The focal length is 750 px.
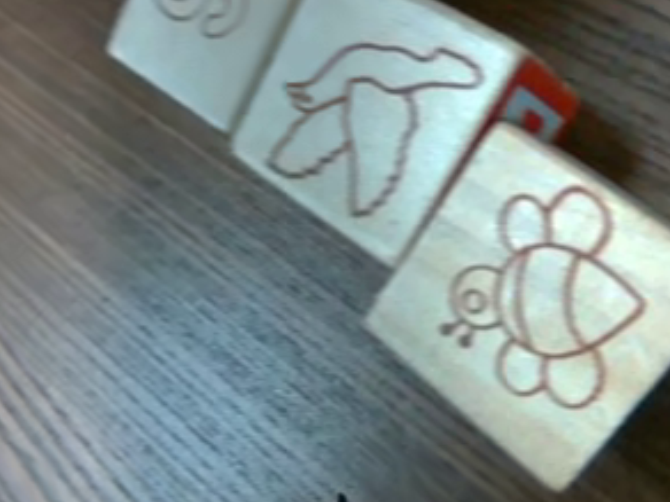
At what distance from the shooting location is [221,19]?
10.1 cm

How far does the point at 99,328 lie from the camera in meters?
0.155

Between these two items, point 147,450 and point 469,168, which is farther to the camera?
point 147,450

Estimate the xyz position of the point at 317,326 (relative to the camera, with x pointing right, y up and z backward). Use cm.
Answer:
(-0.3, -1.3, -12.8)

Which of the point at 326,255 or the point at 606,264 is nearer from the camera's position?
the point at 606,264

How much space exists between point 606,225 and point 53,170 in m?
0.124

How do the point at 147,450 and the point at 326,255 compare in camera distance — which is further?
the point at 147,450

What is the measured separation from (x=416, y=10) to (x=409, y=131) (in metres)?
0.014

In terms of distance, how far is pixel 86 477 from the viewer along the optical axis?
0.512 feet

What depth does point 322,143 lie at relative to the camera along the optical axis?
0.093 meters

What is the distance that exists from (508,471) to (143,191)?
0.087m

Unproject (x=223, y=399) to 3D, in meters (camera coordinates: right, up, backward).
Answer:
(-0.021, -0.028, -0.138)

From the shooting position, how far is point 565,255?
78 millimetres

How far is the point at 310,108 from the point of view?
0.094 meters

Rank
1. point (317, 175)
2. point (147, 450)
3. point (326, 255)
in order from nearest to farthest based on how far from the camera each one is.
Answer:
point (317, 175)
point (326, 255)
point (147, 450)

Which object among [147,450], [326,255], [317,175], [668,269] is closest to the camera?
[668,269]

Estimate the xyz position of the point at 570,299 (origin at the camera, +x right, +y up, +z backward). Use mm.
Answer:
(25, -5, -78)

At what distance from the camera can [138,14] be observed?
0.358 feet

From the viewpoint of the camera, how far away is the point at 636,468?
10.2 centimetres

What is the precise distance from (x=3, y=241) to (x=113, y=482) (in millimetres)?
60

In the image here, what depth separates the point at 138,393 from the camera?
5.86 inches

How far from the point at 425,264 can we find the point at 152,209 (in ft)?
0.255

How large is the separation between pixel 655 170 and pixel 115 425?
0.112 meters
